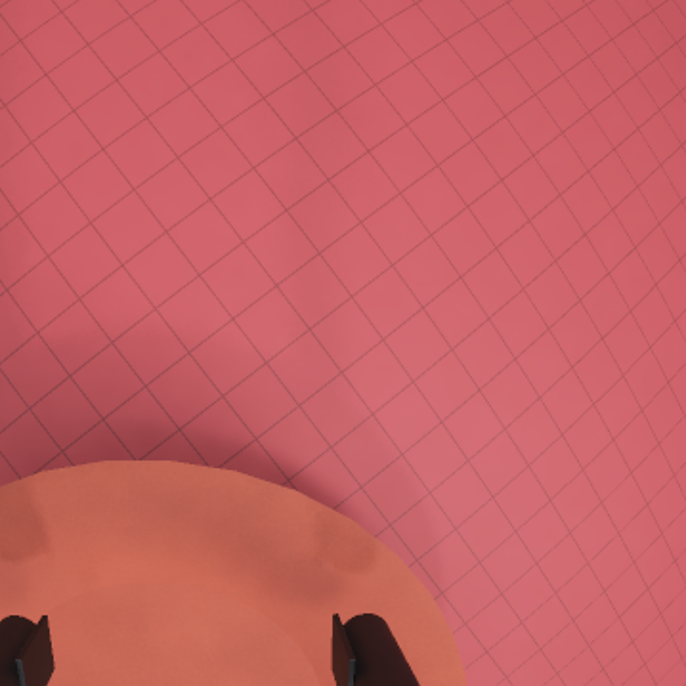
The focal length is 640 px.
According to the camera on the gripper, do we move up or down to point at pixel (x=98, y=364)?
a) down b) up
b
Does the hand's line of travel pass the plate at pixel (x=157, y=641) at a distance of 4 cm or less?
a) Yes b) No
a
how much do we shift the wrist sideways to center the fingers on pixel (x=98, y=364)
a) left by 2.3 cm b) right by 2.3 cm
a
Would the gripper still be short of the plate after advancing 4 cm in the direction it points?
a) No b) Yes
a
